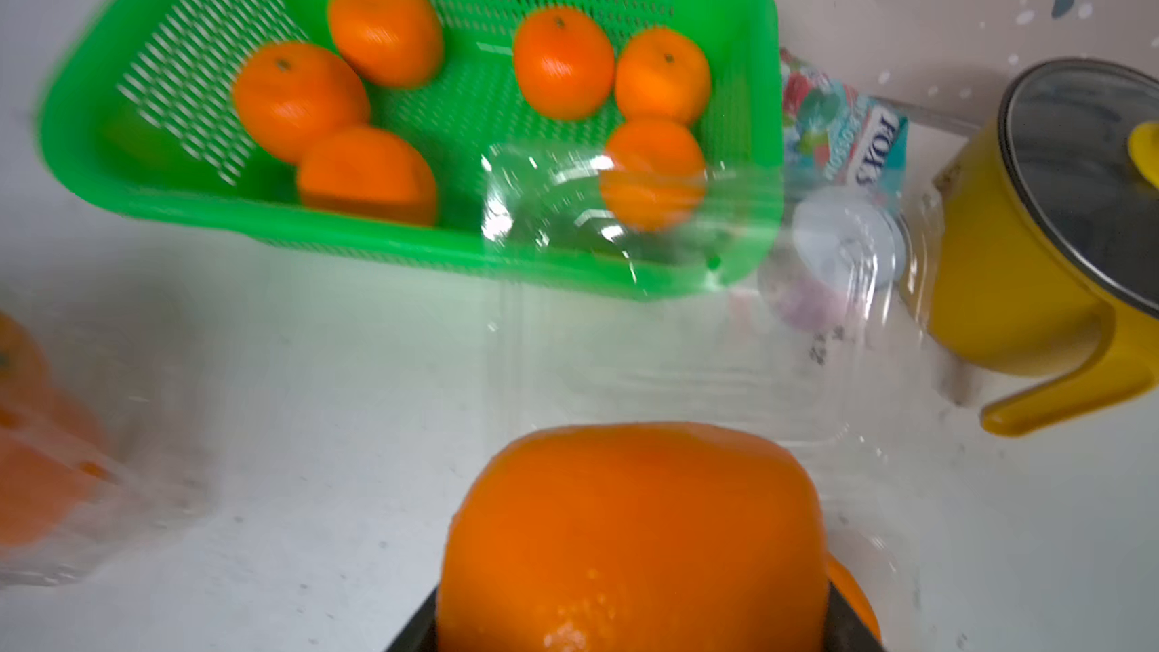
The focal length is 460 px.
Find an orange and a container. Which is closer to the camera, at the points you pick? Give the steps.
Orange: pixel (632, 601), depth ≈ 6.1 cm
Container: pixel (1115, 240), depth ≈ 23.2 cm
Comparison: 6.1 < 23.2
Answer: orange
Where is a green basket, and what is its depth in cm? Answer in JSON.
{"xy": [148, 146], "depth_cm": 25.2}
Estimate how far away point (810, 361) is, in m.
0.326
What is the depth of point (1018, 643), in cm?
27.4
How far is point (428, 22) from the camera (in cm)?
33.3
